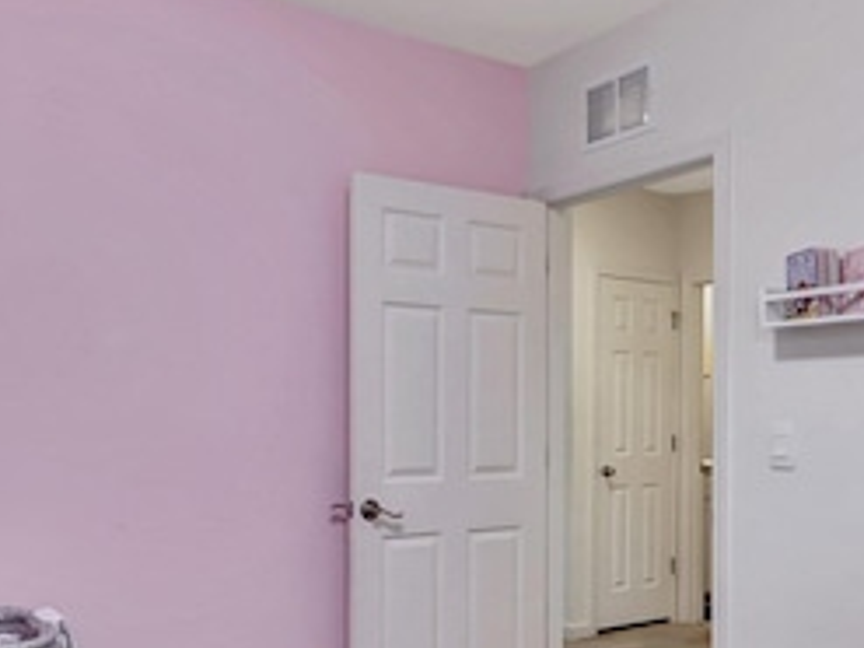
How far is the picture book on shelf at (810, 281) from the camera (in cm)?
257.2
